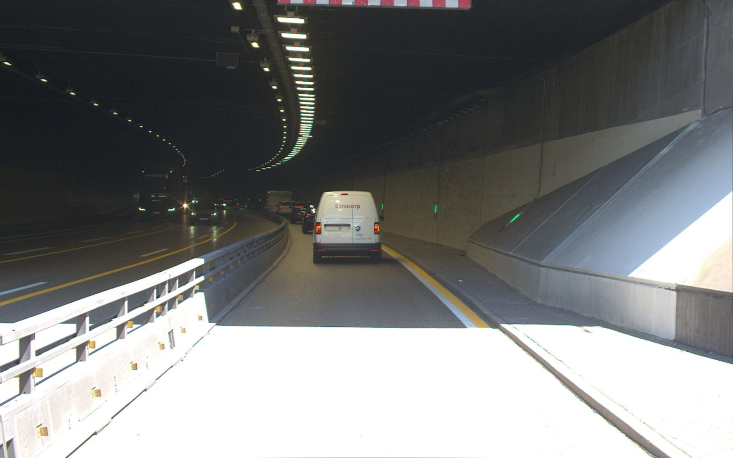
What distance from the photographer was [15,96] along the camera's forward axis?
52.1 meters

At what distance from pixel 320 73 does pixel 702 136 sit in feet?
54.4

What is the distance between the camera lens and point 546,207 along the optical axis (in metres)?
29.3

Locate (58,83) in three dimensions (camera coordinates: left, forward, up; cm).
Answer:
(999, 4273, 458)

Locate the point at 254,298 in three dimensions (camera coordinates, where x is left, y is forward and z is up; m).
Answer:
(1.71, 20.34, -1.14)

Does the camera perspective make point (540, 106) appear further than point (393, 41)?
Yes

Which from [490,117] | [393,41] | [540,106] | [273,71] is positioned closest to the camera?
[393,41]

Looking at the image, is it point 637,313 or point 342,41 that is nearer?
point 637,313

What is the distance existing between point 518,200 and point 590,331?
65.1 ft

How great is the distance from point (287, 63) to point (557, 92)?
7101 millimetres

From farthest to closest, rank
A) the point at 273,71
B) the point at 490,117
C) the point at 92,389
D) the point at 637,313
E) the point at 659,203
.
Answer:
the point at 490,117, the point at 273,71, the point at 659,203, the point at 637,313, the point at 92,389

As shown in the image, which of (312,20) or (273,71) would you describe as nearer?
(312,20)

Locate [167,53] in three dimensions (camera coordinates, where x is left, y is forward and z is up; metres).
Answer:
(4.96, 32.97, 4.28)

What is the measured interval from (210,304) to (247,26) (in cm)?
1286

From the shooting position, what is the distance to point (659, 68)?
22.5 metres

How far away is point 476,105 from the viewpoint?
4198 cm

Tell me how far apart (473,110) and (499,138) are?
4251mm

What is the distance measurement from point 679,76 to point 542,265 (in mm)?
3850

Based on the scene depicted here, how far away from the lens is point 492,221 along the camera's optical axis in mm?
39524

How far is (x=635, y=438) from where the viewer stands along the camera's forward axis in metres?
8.95

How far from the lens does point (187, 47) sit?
31.5 m

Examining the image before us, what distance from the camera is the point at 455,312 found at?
1823 centimetres

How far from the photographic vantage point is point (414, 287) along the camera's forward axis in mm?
23829
